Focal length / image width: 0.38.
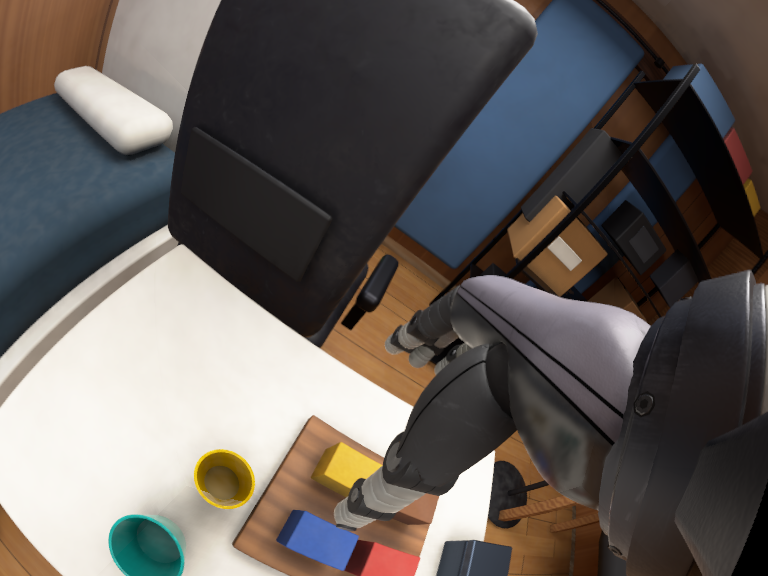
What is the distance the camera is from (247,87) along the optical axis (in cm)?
33.8

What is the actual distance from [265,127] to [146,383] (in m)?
0.39

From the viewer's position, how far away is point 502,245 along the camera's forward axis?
1.99 meters

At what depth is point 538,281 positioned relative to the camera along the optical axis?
122.9 cm

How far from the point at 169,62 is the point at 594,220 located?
244.5cm

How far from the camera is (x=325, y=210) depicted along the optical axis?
425mm

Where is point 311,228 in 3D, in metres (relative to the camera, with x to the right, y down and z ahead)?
(-0.110, -0.090, 0.428)

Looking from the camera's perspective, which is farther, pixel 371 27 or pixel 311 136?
pixel 311 136

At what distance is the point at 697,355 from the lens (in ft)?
0.07

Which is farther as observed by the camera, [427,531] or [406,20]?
[427,531]

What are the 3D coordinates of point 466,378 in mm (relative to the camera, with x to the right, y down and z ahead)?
(22, 24, 73)

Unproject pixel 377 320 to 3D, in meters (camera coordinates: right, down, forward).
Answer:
(-0.038, 0.192, 1.717)

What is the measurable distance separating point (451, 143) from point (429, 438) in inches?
14.13

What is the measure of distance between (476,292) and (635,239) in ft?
5.17

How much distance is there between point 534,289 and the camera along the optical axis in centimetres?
8.8

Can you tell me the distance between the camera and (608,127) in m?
1.28

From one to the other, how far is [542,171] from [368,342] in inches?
56.85

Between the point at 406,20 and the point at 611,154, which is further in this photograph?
the point at 611,154

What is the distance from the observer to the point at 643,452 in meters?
0.03

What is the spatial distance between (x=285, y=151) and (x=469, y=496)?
2.044 ft

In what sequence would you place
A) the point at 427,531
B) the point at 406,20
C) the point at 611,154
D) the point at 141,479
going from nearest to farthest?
the point at 141,479
the point at 406,20
the point at 427,531
the point at 611,154

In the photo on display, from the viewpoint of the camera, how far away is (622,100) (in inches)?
37.86

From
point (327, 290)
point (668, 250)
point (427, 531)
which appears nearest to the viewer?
point (427, 531)
